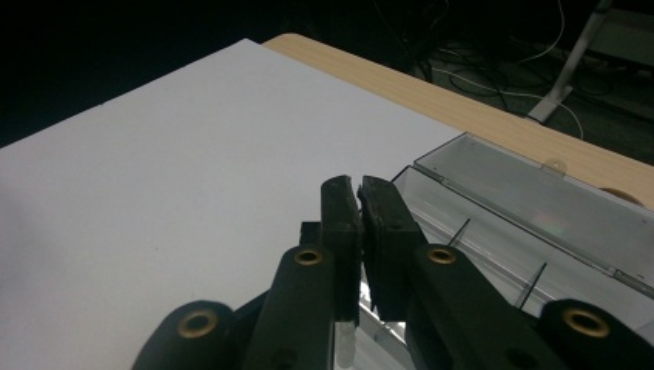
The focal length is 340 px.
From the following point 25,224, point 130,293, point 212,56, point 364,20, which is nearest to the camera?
point 130,293

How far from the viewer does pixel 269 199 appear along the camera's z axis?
1.053 feet

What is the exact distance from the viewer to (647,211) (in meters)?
0.29

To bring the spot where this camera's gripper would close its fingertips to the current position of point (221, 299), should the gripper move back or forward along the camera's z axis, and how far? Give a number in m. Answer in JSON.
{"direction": "forward", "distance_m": 0.141}

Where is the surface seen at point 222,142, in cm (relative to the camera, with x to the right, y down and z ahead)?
(-11.8, -4.8, 38.2)

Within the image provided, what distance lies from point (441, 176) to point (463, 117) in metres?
0.19

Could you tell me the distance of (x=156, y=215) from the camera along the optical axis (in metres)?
0.31

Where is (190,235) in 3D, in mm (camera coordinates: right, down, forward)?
(-120, 45, 296)

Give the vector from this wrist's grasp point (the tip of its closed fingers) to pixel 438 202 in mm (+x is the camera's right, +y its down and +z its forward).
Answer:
(86, 9, 170)

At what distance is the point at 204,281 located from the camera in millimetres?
265

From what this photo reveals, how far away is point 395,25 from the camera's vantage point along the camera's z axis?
1708 mm

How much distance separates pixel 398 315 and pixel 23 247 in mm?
358

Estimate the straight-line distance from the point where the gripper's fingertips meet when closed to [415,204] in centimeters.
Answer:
19.9

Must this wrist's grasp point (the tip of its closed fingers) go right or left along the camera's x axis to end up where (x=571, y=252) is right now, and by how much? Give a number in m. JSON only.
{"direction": "right", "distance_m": 0.152}

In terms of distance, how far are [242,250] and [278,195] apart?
0.217 ft

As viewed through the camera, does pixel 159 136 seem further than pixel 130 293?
Yes

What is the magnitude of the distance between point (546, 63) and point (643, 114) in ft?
1.56

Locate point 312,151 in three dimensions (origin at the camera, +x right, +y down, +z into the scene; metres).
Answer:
(-0.015, -0.035, 0.364)

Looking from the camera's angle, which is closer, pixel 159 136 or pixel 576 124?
pixel 159 136

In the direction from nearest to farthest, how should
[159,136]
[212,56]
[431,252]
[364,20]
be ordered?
[431,252] < [159,136] < [212,56] < [364,20]

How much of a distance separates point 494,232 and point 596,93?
174.0cm

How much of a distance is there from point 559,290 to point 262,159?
28.4 cm

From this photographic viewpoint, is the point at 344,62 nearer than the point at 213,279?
No

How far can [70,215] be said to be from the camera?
31.8 cm

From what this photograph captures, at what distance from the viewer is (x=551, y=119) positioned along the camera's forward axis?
1413 mm

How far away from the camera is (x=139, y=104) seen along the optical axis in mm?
445

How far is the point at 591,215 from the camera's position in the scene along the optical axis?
28.8 centimetres
